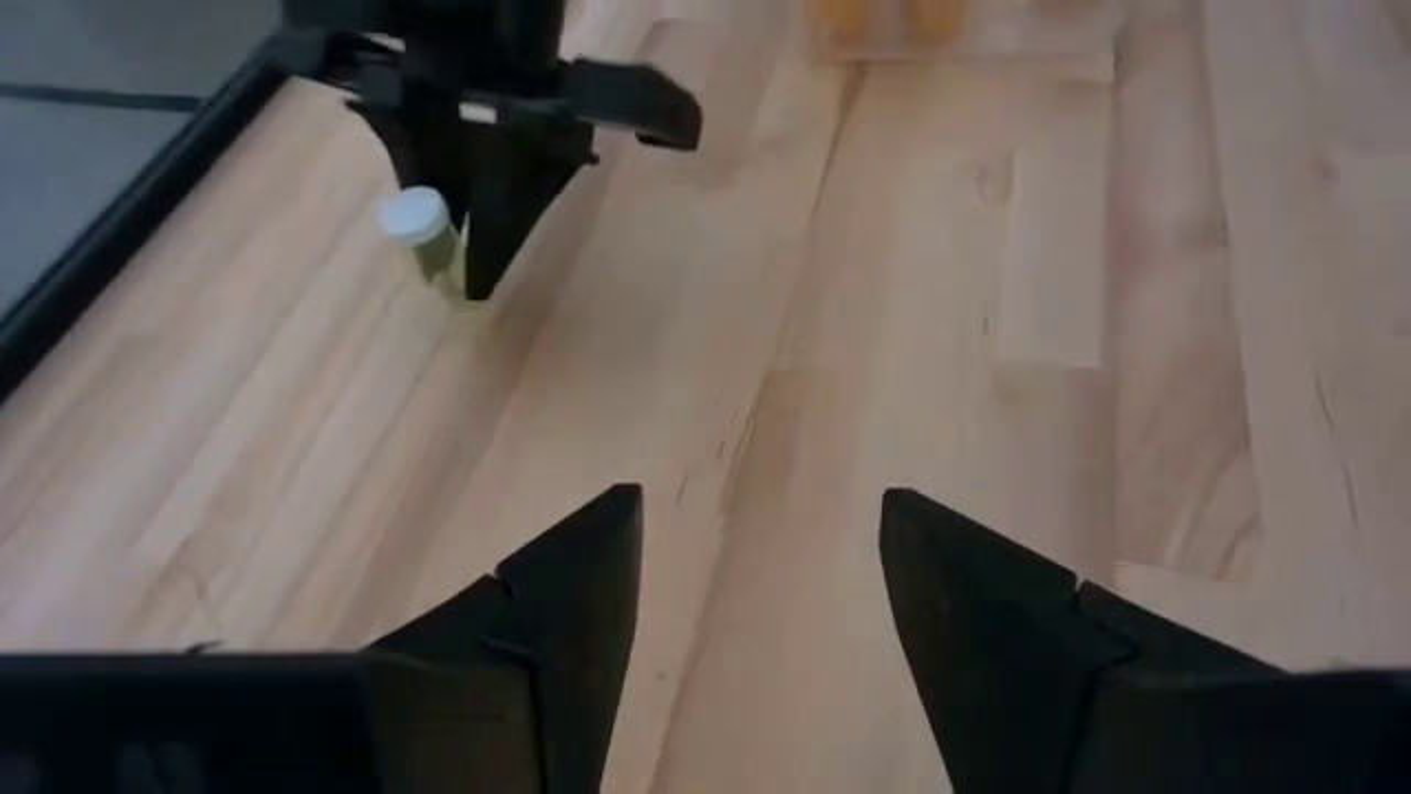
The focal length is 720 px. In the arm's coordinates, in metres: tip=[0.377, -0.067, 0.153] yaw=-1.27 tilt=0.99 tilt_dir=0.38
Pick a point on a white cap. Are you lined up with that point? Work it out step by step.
White cap: at (413, 217)
Spot straight below the gripper: (798, 743)
Gap right in the image ≈ -0.133 m
Gap up in the image ≈ 0.170 m
Image right, in the arm's axes = (cos(yaw), sin(yaw)) = (cos(-1.27), sin(-1.27)) = (0.296, -0.955)
Image up, in the arm's axes = (-sin(yaw), cos(yaw)) = (0.955, 0.296)
Move = gap right × image right + gap up × image up = -0.133 × (0.296, -0.955) + 0.170 × (0.955, 0.296) = (0.123, 0.177) m
New position = tip + move = (0.377, -0.067) + (0.123, 0.177) = (0.500, 0.110) m
Distance to move = √(0.123² + 0.177²) = 0.216 m
Lined up (within 0.02 m)? 0.216 ≥ 0.02, so no
